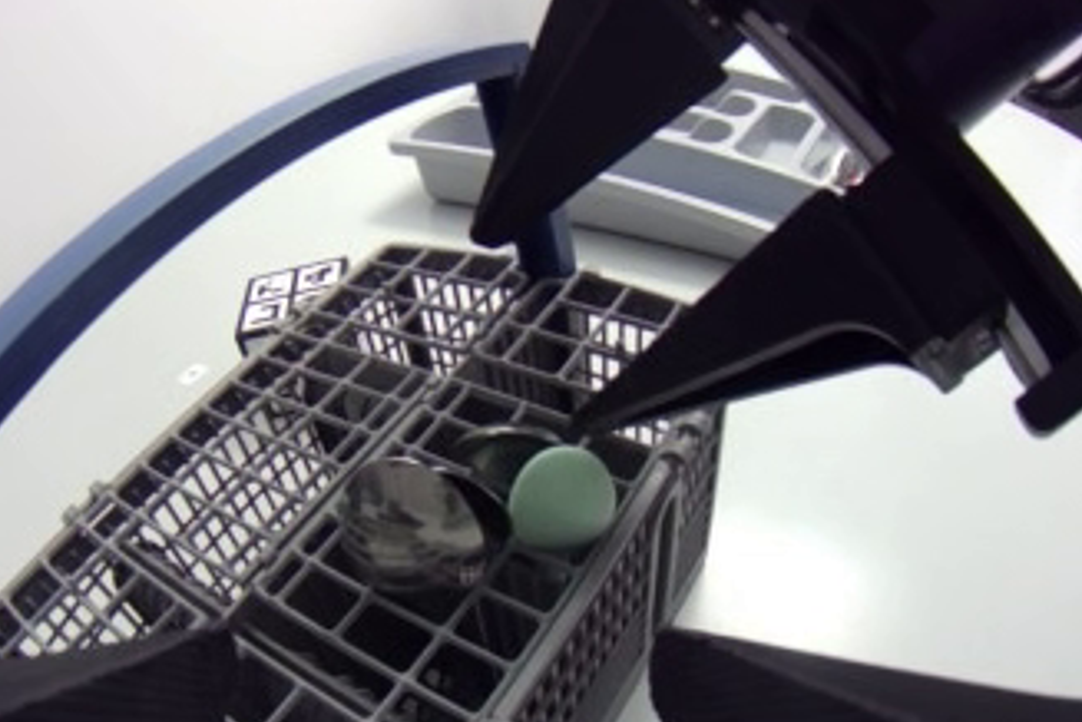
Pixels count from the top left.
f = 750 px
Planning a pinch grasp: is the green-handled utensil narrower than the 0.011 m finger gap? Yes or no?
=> No.
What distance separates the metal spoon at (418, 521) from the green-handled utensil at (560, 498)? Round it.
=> Around 0.03 m.
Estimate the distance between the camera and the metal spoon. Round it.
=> Around 0.16 m.
